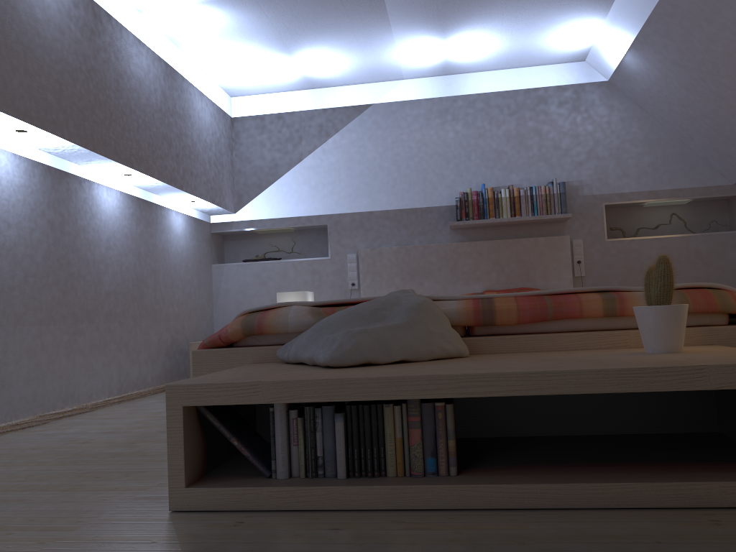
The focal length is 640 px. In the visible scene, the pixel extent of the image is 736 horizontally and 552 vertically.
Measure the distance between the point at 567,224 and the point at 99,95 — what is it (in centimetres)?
345

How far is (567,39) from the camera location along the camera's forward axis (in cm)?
464

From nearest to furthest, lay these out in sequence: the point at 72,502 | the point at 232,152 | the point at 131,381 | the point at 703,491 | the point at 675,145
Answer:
the point at 703,491
the point at 72,502
the point at 131,381
the point at 675,145
the point at 232,152

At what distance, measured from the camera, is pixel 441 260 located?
5031mm

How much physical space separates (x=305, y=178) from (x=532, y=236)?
1912 mm

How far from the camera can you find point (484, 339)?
6.83ft

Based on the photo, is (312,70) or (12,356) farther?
(312,70)

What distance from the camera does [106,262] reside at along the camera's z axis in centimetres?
379

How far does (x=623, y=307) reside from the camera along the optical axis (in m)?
2.11

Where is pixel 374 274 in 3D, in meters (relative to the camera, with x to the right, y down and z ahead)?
(0.05, -0.01, 5.10)

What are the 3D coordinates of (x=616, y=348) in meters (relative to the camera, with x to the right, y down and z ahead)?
(0.79, 0.23, 2.02)

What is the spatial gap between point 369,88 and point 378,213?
3.45 feet

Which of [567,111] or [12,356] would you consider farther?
[567,111]

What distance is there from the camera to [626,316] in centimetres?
214

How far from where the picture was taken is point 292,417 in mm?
1595

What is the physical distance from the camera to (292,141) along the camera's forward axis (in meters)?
5.38

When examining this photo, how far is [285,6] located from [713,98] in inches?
110

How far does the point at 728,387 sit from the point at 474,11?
3375 millimetres

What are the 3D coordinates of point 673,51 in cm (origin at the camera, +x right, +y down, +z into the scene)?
(193, -142, 403)

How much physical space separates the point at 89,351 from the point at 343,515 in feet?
8.55

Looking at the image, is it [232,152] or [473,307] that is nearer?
[473,307]

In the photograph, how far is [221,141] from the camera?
5.19 m

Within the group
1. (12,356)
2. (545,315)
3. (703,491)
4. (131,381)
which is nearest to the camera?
(703,491)
